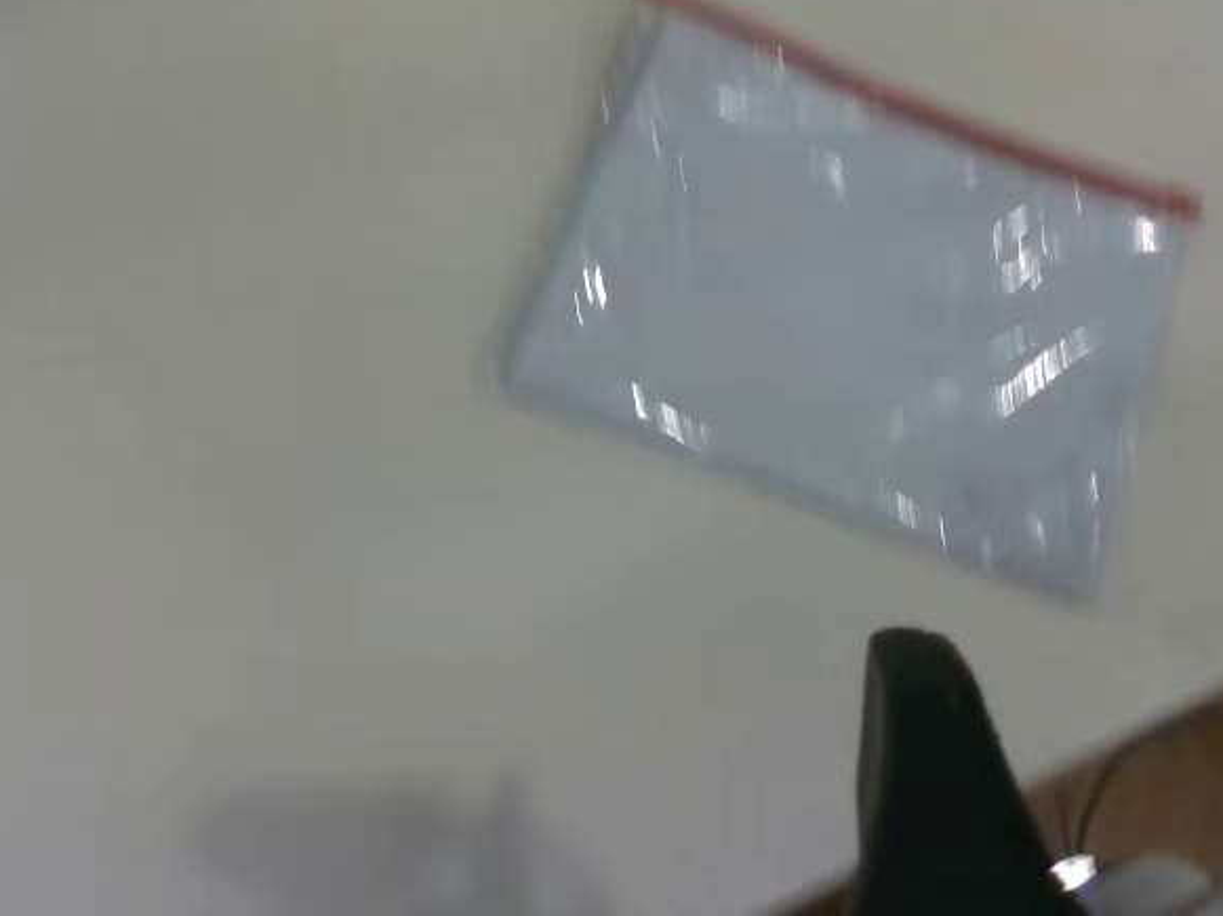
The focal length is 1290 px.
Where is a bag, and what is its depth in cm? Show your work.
Location: (868, 304)
Edges: (573, 181), (1146, 391)
Span in the image = √((1146 − 573)² + (391 − 181)²) = 610 px
Real span ≈ 31.7 cm
Depth = focal length × real span ÷ span in the image = 1290 × 31.7 ÷ 610 = 67.0 cm
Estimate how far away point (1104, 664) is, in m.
0.64
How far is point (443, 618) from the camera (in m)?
0.59
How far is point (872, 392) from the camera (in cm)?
65.5
